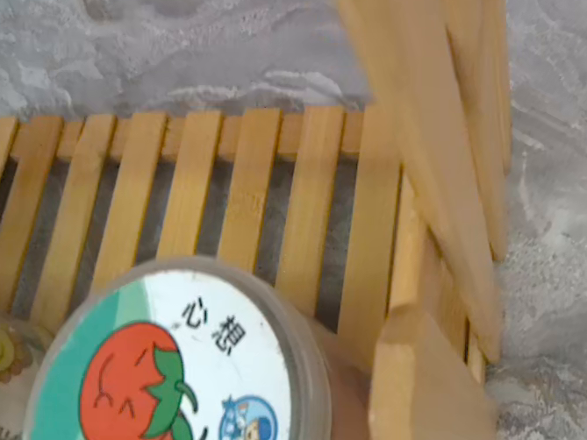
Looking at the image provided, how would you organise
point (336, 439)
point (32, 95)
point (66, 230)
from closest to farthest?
1. point (336, 439)
2. point (66, 230)
3. point (32, 95)

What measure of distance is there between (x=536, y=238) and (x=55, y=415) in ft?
0.616

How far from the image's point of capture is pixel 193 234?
27.7 cm

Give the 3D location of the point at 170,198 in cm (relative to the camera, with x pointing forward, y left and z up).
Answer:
(28.5, 5.4, 0.8)

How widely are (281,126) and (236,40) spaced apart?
8.4cm

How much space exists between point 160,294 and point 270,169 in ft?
0.385

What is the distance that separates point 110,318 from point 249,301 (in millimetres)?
42

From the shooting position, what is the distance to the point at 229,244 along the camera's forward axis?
0.268 meters

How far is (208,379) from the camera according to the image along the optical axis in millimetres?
157

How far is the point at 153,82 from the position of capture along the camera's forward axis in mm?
358

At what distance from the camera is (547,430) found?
213mm

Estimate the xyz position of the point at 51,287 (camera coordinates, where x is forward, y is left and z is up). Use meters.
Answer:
(0.296, 0.110, -0.030)

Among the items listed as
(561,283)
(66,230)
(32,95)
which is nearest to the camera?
(561,283)

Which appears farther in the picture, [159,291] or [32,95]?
[32,95]

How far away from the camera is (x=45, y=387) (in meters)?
0.175

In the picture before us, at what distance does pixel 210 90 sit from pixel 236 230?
10.1cm

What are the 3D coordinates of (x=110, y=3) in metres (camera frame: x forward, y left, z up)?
(0.396, 0.108, 0.123)

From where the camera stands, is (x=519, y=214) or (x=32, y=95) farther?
(x=32, y=95)

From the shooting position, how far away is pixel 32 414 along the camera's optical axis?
0.173 metres

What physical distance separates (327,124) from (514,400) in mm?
139

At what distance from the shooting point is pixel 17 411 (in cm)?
23.6

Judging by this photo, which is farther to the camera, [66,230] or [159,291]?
[66,230]

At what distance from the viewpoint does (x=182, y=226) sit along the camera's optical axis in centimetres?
27.9
